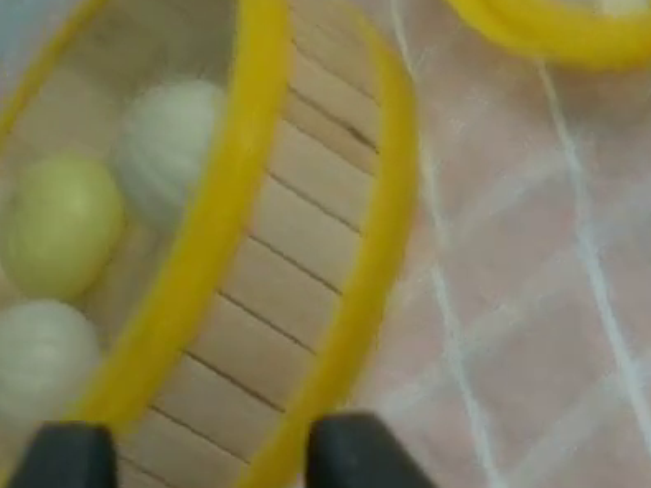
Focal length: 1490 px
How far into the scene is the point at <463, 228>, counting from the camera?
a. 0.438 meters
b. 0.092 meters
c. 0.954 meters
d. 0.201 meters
a.
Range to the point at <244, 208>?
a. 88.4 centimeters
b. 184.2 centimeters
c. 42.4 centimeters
c.
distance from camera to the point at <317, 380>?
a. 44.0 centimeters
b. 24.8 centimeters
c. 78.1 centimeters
a.
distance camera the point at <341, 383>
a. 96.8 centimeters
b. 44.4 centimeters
b.
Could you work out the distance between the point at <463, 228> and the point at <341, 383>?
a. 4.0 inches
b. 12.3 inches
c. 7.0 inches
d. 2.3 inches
d.
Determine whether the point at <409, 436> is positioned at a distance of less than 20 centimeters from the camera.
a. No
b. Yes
a.
